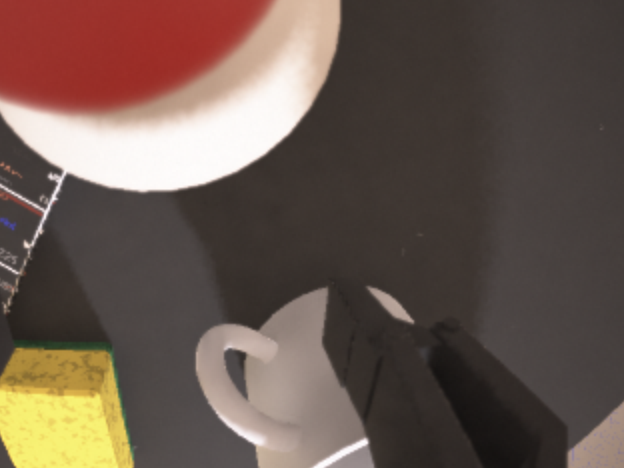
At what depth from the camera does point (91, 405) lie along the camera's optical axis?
15.1cm

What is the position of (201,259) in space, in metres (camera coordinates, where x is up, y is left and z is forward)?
(-0.011, 0.047, 0.179)

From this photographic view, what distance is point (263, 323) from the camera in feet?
0.652

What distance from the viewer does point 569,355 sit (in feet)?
0.916

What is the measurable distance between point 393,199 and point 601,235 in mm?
166

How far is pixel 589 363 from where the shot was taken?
29.4 cm

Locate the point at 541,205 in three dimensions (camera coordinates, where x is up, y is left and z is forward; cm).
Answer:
(1.3, -12.9, 21.9)

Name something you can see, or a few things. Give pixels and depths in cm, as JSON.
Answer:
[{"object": "mug", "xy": [315, 437], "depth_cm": 12.8}, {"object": "sponge", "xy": [65, 421], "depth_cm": 15.1}]

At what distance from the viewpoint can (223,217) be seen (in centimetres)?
17.5

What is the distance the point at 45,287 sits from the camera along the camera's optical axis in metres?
0.166

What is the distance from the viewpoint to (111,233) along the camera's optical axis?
165 millimetres

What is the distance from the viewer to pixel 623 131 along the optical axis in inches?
8.74
